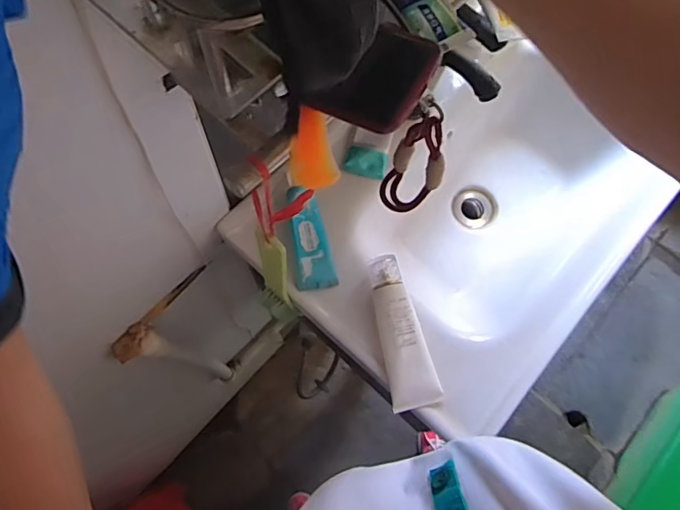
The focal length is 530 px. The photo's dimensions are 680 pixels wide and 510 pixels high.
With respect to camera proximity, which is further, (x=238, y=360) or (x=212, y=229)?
(x=238, y=360)

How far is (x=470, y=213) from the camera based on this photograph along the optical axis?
0.784 m

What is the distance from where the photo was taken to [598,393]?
1.393 metres

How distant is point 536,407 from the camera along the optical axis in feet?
4.484

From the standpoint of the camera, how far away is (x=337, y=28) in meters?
0.247

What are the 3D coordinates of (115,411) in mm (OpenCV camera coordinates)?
(-487, 340, 1148)

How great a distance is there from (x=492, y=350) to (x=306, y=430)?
34.86 inches

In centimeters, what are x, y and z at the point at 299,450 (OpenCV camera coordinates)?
(-10.7, 50.9, 138.0)

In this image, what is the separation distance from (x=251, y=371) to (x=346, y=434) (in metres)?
0.308

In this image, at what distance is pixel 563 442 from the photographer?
1353 millimetres

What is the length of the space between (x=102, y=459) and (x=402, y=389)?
33.17 inches

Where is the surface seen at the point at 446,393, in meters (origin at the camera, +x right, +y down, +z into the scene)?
(0.123, 0.160, 0.612)

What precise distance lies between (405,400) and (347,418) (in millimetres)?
879

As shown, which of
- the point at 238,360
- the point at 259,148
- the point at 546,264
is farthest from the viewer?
the point at 238,360

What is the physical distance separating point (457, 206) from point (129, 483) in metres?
0.943

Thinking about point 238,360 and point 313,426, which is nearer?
point 238,360

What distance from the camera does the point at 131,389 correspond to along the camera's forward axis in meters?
1.177

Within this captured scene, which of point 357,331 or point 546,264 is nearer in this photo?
point 357,331

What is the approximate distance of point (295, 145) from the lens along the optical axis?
1.181ft

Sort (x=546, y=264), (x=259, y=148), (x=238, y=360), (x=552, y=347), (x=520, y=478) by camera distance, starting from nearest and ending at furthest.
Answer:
(x=520, y=478), (x=259, y=148), (x=552, y=347), (x=546, y=264), (x=238, y=360)

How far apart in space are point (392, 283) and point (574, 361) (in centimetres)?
105.3

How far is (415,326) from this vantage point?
589mm

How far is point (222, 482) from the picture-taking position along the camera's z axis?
50.93 inches
